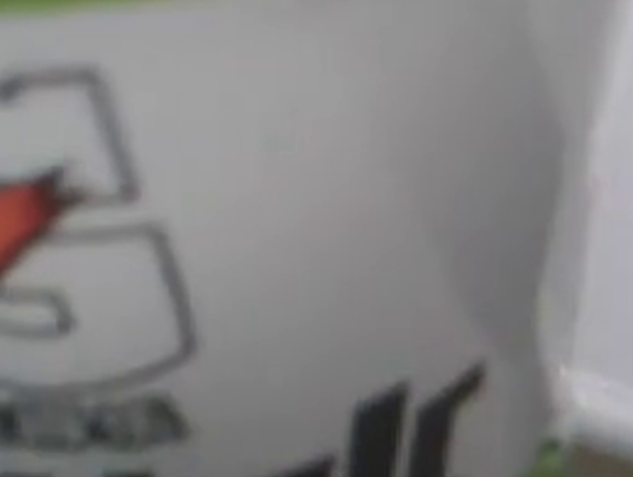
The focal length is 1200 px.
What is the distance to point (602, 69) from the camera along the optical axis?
269 mm

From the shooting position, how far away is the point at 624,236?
0.23 meters

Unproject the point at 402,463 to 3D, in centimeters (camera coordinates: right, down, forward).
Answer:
(0.5, 1.4, 7.8)

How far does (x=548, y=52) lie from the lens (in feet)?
0.90

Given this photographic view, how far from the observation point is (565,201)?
237 millimetres

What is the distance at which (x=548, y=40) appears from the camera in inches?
10.96

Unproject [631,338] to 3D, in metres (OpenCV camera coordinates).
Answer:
(0.055, 0.018, 0.211)

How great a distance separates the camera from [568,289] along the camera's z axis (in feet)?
0.72

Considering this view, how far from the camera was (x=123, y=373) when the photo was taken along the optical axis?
66mm

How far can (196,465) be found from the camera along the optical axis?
7.1 cm

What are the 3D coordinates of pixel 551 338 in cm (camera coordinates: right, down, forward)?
(4.1, 1.7, 21.0)

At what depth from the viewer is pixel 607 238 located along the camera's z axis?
9.02 inches
